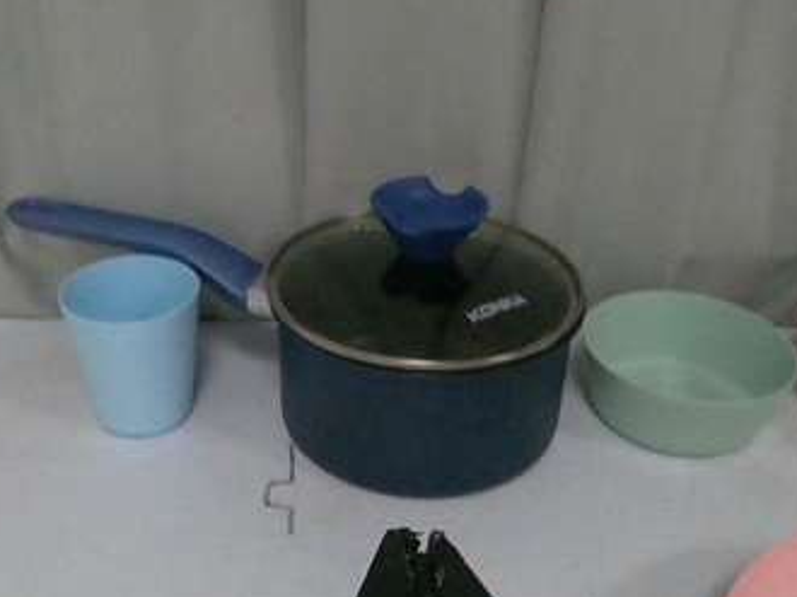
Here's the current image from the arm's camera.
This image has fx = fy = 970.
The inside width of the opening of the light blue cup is 0.065m.
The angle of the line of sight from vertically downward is 60 deg.
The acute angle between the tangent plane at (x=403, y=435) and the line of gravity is 7 deg.
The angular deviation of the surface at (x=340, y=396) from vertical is 5 deg.
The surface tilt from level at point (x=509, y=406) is 86 deg.
